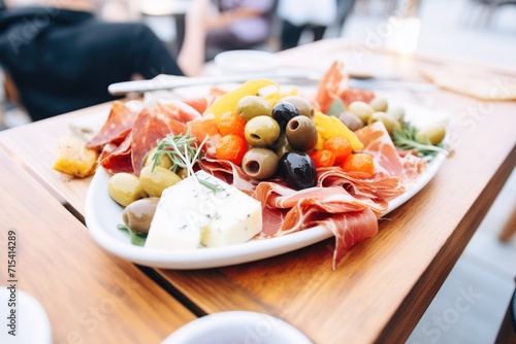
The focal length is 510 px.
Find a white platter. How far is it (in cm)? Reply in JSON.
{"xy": [212, 255], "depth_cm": 35.6}
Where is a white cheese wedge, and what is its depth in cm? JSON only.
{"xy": [203, 215], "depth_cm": 38.0}
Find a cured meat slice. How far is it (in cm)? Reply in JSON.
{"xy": [309, 204], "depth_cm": 40.3}
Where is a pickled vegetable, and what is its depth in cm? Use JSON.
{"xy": [236, 96], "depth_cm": 49.4}
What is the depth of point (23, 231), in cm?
41.0
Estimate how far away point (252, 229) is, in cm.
38.9
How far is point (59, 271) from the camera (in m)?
0.377
